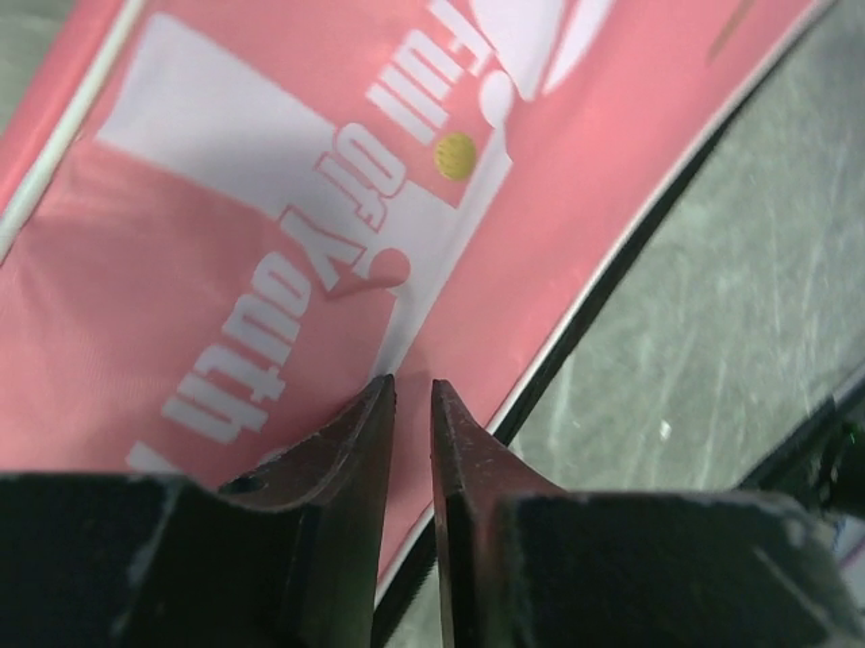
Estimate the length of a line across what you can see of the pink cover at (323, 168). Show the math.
Actual size ≈ 14.9 cm
Endpoints: (136, 26), (549, 341)
Size in pixels = √((549 − 136)² + (341 − 26)²) = 519 px
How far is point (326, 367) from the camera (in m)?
0.14
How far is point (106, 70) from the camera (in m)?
0.11
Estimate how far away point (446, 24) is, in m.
0.14
